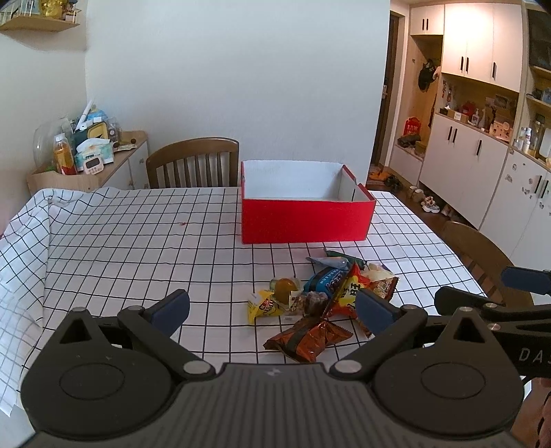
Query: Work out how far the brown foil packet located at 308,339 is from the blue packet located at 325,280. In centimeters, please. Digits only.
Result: 12.4
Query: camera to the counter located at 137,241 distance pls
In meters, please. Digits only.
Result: 0.523
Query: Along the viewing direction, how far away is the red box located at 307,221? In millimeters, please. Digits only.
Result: 516
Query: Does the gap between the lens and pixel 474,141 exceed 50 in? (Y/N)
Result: Y
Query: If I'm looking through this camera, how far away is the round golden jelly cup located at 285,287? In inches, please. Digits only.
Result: 16.1
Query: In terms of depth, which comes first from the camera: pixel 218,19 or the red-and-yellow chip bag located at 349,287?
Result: red-and-yellow chip bag located at 349,287
